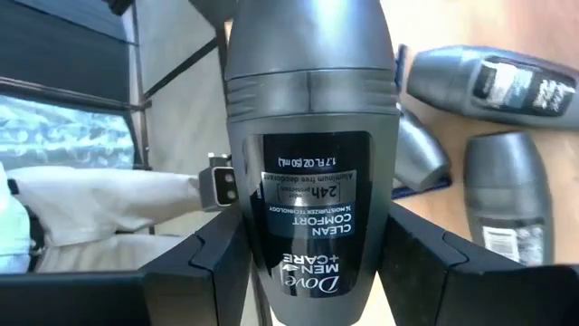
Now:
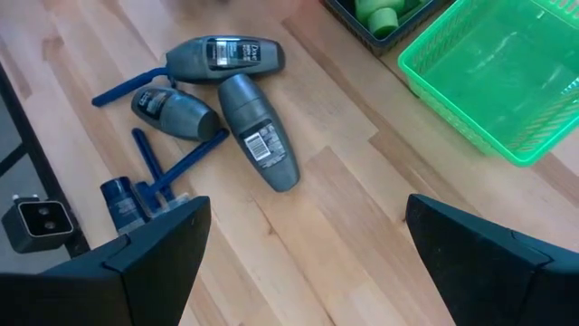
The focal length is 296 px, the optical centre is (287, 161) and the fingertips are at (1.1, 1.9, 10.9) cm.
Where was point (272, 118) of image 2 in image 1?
[545, 217]
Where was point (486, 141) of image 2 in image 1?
out of view
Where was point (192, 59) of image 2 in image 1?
[449, 79]
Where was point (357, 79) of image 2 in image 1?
out of view
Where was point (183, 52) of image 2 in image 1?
[441, 66]
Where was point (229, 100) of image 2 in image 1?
[485, 167]
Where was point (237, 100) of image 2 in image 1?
[500, 177]
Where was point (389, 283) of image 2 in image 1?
out of view
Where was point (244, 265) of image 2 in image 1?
out of view
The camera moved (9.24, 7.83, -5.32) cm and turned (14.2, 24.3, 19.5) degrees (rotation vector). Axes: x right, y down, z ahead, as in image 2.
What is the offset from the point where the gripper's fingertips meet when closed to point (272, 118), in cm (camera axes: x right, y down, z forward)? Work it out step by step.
Match in image 1: (545, 217)
Lens distortion: small
Corrected for the turn = (545, 217) rotated by (-14.2, -24.3, -19.5) degrees = (397, 219)
Parallax in x = 397 - 272 = 125 px
Pixels from centre = 397 - 287 = 110 px
Depth = (focal length * move right - pixels from centre * move ahead) / parallax = (296 * 9.24 - 110 * (-5.32)) / 125 = (2735.04 - (-585.2)) / 125 = 3320.24 / 125 = 26.6 cm
Right of the camera = (x - centre x) * depth / focal length = (272 - 287) * 26.6 / 296 = -1.3 cm
Down from the camera = (y - centre y) * depth / focal length = (118 - 161) * 26.6 / 296 = -3.9 cm
From the fingertips = (right, down, depth) - fingertips = (-1.3, -3.9, 26.6) - (1.1, 1.9, 10.9) = (-2.4, -5.8, 15.7) cm
If I closed now, would that point be between the fingertips? no
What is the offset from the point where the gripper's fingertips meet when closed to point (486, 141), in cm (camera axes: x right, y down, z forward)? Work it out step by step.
Match in image 1: out of view, so can't triangulate
Depth by eye ~ 19.6 cm
Right of the camera = (x - centre x) * depth / focal length = (486 - 287) * 19.6 / 296 = 13.2 cm
Down from the camera = (y - centre y) * depth / focal length = (141 - 161) * 19.6 / 296 = -1.3 cm
From the fingertips = (right, down, depth) - fingertips = (13.2, -1.3, 19.6) - (1.1, 1.9, 10.9) = (12.1, -3.2, 8.7) cm
If I closed now, would that point be between the fingertips? no
